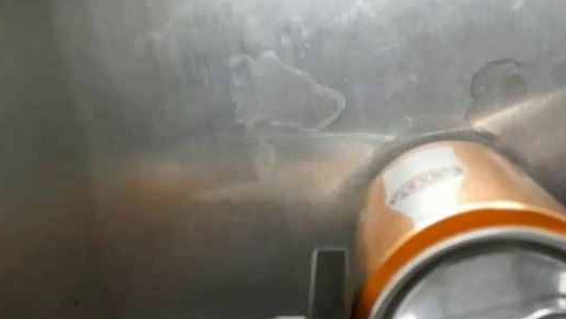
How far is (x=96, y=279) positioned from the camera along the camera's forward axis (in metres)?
0.254

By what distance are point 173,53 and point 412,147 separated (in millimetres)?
79

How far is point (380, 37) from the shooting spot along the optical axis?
240mm

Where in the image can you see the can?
(495, 186)

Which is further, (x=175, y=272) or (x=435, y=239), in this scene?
(x=175, y=272)

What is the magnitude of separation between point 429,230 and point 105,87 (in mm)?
133

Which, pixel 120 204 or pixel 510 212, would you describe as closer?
pixel 510 212

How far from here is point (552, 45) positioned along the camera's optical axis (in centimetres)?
23.5

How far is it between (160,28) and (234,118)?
3.5 cm

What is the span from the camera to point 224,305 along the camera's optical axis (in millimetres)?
258

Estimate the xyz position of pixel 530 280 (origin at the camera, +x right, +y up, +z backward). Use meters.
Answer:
(0.048, -0.024, -0.150)

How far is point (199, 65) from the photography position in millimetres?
248

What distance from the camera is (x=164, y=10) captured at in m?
0.247

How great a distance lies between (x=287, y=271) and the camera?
25.4cm

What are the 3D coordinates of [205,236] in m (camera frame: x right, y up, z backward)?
(-0.025, -0.025, -0.256)

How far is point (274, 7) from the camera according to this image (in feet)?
0.797

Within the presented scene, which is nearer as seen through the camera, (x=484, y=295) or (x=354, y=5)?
(x=484, y=295)

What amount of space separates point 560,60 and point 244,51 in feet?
0.313
